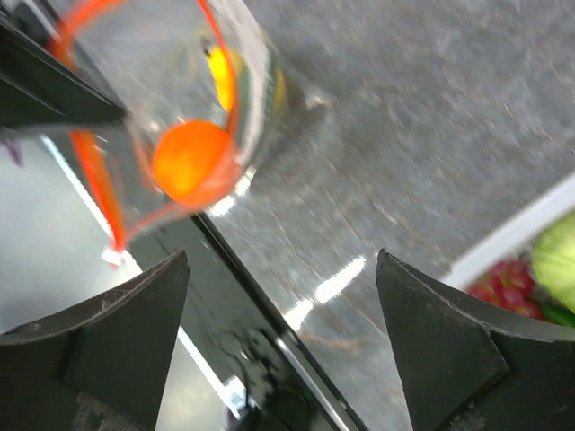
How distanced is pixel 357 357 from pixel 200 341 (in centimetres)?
21.0

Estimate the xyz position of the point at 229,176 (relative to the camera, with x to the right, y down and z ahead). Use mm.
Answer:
(-44, -31, 277)

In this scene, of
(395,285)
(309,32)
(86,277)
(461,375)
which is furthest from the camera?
(86,277)

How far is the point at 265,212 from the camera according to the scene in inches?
17.13

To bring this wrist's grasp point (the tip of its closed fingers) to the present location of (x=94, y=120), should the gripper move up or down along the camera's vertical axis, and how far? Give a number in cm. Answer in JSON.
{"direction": "up", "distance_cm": 8.1}

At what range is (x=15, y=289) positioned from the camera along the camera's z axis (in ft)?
1.94

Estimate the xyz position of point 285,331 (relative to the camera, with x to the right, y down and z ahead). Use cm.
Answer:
(-0.1, 14.7, 44.7)

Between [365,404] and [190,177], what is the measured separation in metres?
0.33

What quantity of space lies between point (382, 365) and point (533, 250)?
20.4 cm

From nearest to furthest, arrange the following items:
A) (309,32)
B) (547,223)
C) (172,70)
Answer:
1. (547,223)
2. (309,32)
3. (172,70)

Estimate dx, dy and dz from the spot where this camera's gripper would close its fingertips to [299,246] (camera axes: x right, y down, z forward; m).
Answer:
(0.019, 0.016, 0.276)

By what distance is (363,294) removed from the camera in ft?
1.33

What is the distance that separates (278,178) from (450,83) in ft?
0.69

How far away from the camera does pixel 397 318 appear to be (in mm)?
124

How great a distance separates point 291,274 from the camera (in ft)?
1.42

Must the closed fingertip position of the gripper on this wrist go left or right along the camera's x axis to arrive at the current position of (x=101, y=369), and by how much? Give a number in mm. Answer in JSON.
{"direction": "left", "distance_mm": 41}

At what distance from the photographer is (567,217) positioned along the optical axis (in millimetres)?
273

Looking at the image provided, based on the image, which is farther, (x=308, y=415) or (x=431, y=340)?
(x=308, y=415)

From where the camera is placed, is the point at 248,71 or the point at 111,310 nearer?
the point at 111,310

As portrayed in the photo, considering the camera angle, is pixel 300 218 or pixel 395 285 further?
pixel 300 218

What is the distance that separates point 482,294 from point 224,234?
0.979ft

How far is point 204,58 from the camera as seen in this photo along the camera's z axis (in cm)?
44.4

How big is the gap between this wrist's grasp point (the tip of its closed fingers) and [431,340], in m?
0.07

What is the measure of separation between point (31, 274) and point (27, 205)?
0.376 feet

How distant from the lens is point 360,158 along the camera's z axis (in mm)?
394

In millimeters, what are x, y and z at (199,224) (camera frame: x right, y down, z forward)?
(-116, 12, 469)

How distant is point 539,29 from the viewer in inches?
13.03
